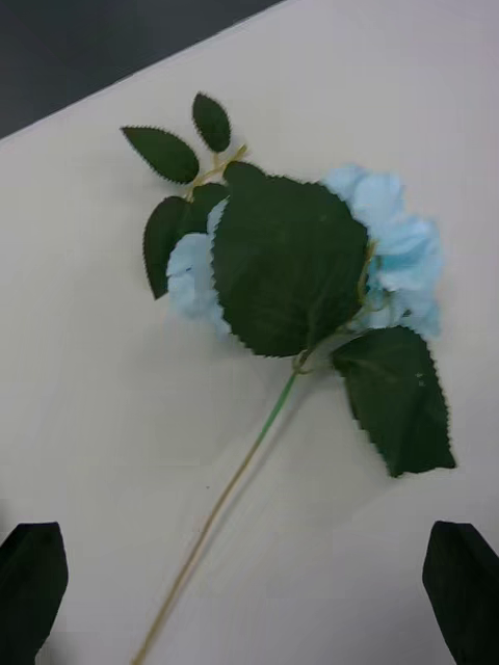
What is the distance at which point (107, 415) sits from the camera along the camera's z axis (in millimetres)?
262

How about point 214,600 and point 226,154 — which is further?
point 226,154

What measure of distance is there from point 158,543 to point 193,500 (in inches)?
1.24

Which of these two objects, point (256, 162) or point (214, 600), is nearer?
point (214, 600)

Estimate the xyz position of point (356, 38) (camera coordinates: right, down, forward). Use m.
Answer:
(0.099, -0.269, 0.368)

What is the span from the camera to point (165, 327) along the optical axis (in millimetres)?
281

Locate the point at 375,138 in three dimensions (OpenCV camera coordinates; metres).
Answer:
(0.106, -0.160, 0.333)

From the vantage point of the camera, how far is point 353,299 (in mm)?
214

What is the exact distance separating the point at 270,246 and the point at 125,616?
21.9 cm

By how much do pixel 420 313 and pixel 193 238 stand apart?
0.142 meters

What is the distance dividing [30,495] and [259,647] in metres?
0.160

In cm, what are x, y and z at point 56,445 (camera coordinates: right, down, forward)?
(-12.0, 7.1, 25.6)

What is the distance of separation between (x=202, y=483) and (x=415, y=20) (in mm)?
445

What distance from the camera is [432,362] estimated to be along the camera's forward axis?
9.33 inches

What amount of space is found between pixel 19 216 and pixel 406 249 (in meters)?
0.277

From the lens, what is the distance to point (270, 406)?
265 millimetres

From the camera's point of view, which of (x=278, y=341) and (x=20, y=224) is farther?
(x=20, y=224)

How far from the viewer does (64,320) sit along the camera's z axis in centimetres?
28.1

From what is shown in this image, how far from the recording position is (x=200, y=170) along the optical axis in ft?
1.038

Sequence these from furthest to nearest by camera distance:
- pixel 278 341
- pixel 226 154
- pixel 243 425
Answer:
1. pixel 226 154
2. pixel 243 425
3. pixel 278 341

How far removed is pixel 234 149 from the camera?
1.073 ft

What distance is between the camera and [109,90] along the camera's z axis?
1.134 feet

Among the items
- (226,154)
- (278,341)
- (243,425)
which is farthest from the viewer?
(226,154)
